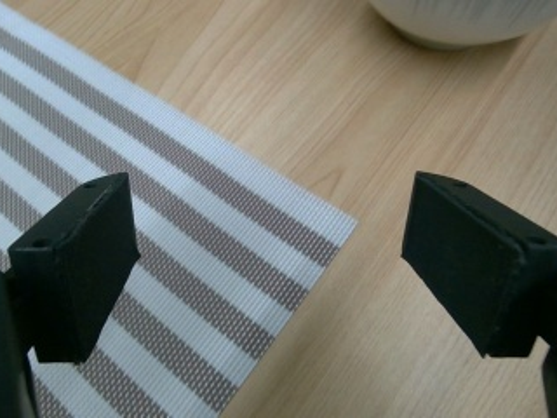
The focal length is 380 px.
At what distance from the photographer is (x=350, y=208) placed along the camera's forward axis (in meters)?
0.17

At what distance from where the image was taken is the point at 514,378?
0.14 metres

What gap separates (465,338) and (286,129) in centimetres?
11.8

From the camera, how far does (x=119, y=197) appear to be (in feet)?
0.30

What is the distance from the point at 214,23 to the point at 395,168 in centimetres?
13.7

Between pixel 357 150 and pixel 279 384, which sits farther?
pixel 357 150

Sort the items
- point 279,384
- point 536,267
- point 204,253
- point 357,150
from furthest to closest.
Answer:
point 357,150 > point 204,253 > point 279,384 > point 536,267

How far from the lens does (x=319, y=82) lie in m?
0.20

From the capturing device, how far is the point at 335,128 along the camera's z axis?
0.19m

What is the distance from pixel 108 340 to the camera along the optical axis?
14.6 centimetres

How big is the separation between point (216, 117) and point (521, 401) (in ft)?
0.56

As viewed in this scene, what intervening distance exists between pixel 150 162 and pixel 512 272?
0.507 ft

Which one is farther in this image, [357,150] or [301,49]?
[301,49]

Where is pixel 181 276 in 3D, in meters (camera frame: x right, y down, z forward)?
(-0.041, 0.028, 0.157)

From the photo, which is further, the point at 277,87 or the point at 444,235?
the point at 277,87

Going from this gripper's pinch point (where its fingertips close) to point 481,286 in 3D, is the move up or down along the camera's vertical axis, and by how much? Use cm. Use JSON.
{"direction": "down", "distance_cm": 2.1}

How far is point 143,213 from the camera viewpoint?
0.17m

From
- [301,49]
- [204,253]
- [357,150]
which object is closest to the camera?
[204,253]

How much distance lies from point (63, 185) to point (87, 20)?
0.390 ft

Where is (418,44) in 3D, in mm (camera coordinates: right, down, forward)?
(75, -88, 209)

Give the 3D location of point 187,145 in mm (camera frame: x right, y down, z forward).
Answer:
(-46, -32, 185)

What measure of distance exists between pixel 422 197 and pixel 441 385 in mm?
79

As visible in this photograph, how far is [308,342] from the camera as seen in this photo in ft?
0.48

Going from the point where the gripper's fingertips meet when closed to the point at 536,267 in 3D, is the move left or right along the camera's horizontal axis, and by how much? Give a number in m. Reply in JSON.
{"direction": "right", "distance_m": 0.052}

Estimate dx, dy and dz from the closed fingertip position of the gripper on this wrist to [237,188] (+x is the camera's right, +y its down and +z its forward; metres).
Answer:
(-0.015, -0.005, 0.066)

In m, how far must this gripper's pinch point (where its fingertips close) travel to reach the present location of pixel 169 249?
0.07

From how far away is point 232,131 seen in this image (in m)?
0.19
